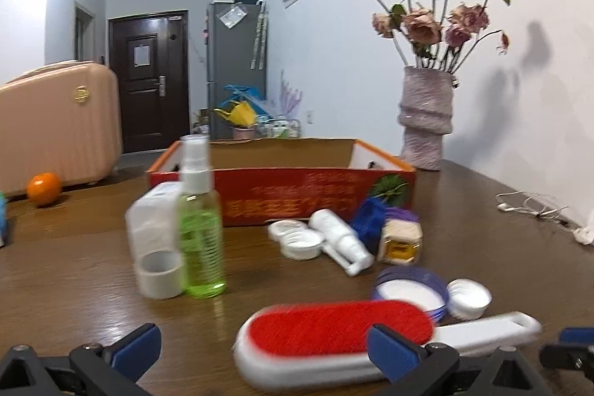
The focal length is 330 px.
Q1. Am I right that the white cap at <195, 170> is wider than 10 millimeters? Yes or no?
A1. yes

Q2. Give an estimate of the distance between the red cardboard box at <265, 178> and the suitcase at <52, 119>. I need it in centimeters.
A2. approx 42.9 centimeters

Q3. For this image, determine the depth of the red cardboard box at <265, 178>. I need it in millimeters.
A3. Its depth is about 362 millimeters.

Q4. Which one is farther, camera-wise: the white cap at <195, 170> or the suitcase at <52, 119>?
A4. the suitcase

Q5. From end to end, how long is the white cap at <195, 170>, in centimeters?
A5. Maybe 4.3 centimeters.

